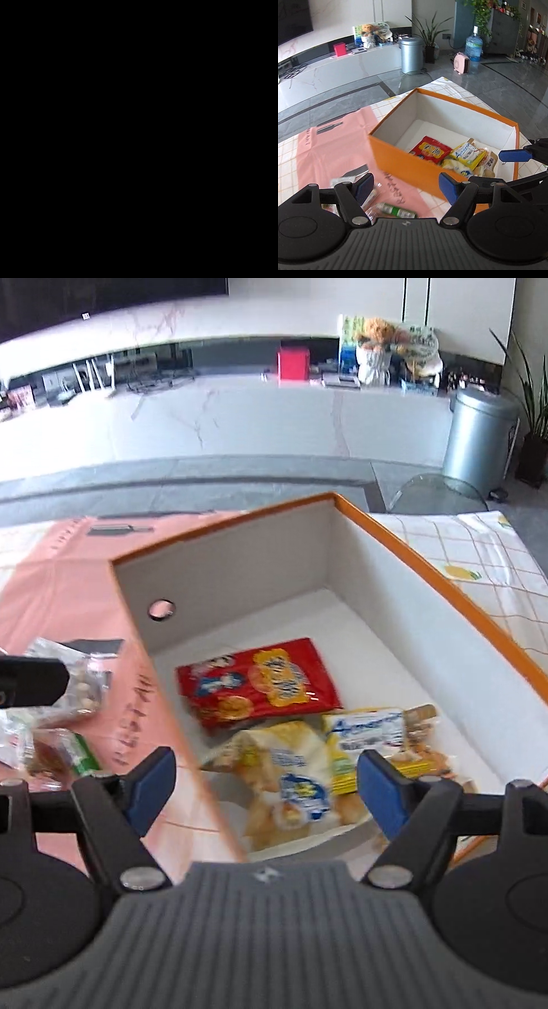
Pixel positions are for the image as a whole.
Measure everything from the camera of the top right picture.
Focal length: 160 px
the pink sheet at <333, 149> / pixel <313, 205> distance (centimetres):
38
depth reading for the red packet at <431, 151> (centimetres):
37
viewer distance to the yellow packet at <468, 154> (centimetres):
35
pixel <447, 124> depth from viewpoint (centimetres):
45
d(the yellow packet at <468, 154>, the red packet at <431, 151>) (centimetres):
9
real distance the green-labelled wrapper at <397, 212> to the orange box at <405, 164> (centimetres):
10
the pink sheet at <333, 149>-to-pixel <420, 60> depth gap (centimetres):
116
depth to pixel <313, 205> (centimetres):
6
